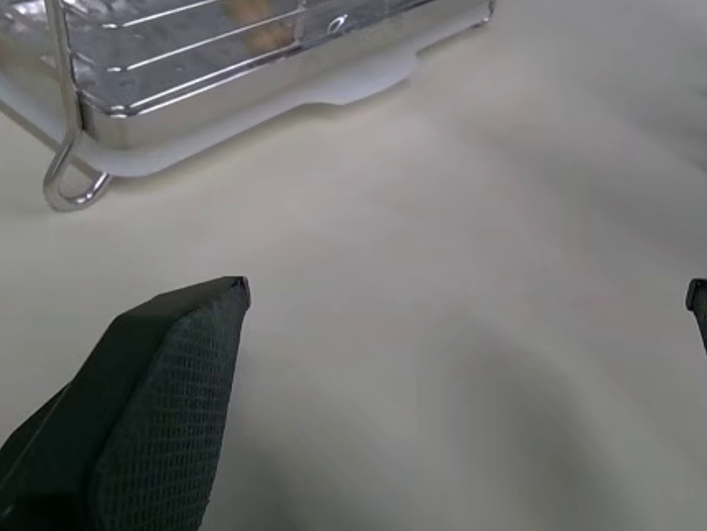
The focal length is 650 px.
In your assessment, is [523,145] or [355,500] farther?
[523,145]

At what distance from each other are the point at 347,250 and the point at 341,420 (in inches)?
2.10

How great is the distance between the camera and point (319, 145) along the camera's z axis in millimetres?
210

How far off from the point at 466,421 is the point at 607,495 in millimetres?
33

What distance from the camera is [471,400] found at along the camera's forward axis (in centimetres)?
14.5

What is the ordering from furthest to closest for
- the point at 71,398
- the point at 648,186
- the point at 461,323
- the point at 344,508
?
the point at 648,186, the point at 461,323, the point at 344,508, the point at 71,398

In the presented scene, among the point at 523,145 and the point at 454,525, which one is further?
the point at 523,145

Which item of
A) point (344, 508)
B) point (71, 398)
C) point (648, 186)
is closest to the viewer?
point (71, 398)

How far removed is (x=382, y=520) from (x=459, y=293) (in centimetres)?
6.5

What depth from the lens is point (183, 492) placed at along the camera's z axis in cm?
7.8

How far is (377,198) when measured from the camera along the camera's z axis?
195 mm

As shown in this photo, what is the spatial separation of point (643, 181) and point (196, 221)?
15.1 centimetres

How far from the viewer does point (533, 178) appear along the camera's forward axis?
0.213 meters

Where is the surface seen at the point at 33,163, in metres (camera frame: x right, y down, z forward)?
(-0.087, -0.028, 0.184)

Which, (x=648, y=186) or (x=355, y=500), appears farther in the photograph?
(x=648, y=186)

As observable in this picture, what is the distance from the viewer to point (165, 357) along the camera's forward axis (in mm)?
74

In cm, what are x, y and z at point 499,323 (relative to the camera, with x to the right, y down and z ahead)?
(3.7, 1.4, 16.3)

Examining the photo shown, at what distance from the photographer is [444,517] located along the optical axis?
12.5 cm

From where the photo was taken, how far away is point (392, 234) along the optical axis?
0.602ft

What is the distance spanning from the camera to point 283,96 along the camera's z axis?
8.15 inches

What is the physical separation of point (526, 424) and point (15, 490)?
108 mm

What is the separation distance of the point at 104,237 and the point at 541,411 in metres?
0.114

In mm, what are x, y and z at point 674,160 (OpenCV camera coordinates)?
(121, -40, 233)
